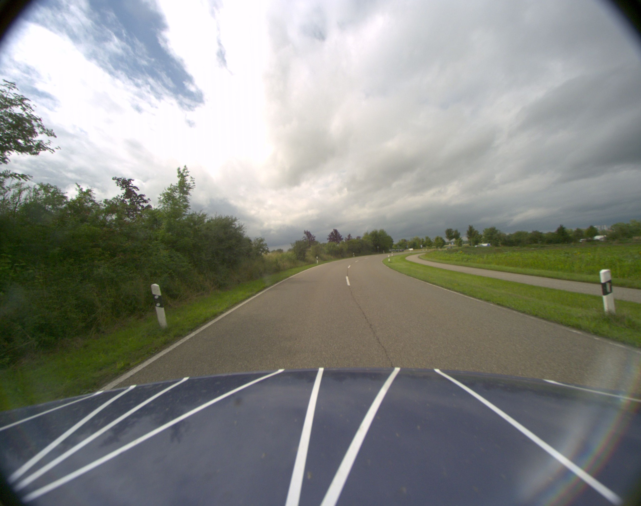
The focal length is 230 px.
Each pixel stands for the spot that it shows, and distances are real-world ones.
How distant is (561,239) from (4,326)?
4017 inches

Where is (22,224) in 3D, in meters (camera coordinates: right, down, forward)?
(-7.64, -0.80, 5.75)

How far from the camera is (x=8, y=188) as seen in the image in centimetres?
585

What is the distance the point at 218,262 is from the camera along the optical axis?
37.3ft

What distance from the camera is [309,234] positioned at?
54.6 metres

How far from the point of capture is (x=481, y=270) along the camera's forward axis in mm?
17505

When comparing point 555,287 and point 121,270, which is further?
point 555,287

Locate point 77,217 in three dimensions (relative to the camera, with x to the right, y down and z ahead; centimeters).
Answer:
(-785, -122, 723)

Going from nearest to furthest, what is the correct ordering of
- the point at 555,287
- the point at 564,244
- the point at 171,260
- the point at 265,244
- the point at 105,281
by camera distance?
1. the point at 105,281
2. the point at 171,260
3. the point at 555,287
4. the point at 265,244
5. the point at 564,244

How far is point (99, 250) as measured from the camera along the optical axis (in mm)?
6220

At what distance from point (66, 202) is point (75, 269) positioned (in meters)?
2.92

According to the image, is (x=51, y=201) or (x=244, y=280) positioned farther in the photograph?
(x=244, y=280)

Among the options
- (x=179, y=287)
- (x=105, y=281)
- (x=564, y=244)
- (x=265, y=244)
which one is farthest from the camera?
(x=564, y=244)

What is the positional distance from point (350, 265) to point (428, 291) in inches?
794

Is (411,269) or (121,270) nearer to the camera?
(121,270)

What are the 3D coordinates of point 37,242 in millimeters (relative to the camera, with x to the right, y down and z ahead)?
(-6908, -310, 5472)

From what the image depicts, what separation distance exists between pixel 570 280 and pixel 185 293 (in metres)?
17.1

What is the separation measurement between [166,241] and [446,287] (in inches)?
473

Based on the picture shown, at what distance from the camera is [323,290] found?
10618 mm

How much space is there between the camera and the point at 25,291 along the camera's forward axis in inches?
188

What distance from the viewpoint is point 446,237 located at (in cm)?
7414

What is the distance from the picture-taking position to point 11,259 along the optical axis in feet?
17.0

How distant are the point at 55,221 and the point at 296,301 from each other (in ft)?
23.7
